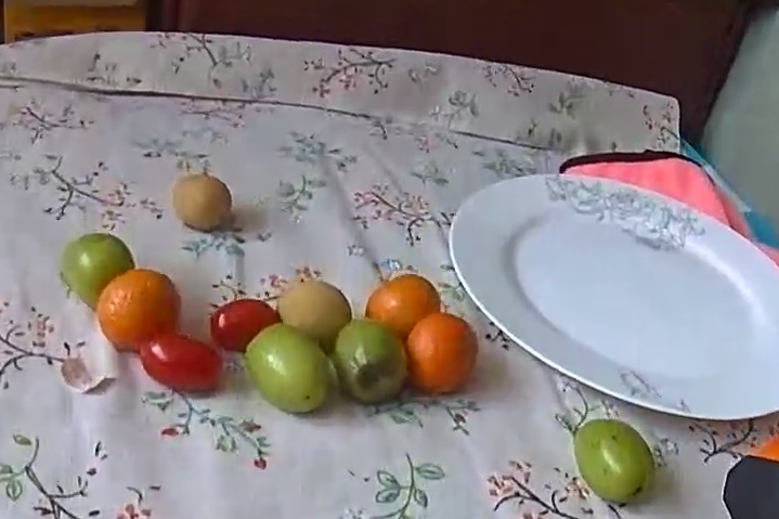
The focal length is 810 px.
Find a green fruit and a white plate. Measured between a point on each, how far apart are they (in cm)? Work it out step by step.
Green fruit: pixel (286, 365), depth ≈ 29.0 cm
White plate: pixel (623, 287), depth ≈ 40.9 cm
Difference in the image plane ≈ 16.4 cm
Depth difference = 40.9 - 29.0 = 11.9 cm
Distance = √(difference in the image plane² + depth difference²) = √(16.4² + 11.9²) = 20.3 cm
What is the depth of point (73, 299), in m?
0.321
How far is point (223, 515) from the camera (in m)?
0.259
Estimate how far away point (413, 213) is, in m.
0.432
